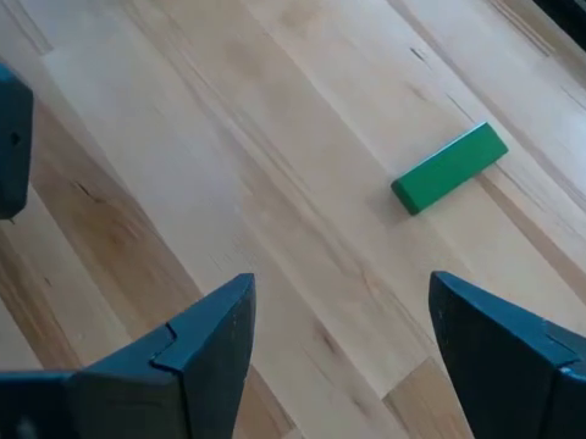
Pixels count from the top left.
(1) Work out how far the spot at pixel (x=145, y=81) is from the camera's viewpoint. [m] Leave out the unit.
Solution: 0.262
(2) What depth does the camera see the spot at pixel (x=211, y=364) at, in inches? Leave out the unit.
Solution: 2.8
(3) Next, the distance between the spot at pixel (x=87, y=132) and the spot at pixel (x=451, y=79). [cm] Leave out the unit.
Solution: 24.4
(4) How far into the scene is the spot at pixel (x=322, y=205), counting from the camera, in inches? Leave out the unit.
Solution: 9.6
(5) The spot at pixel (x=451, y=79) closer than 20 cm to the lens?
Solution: no
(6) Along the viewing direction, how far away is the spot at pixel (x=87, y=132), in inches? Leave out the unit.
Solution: 9.9
